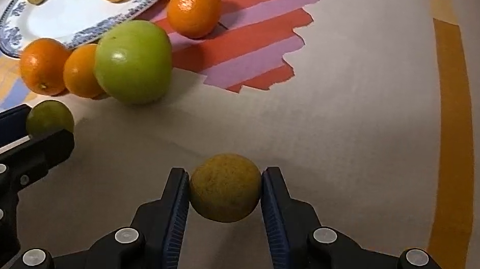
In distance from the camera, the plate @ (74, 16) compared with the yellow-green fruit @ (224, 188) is farther.
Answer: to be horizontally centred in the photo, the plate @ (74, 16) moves right.
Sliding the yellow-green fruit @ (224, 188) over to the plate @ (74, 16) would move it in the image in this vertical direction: up.
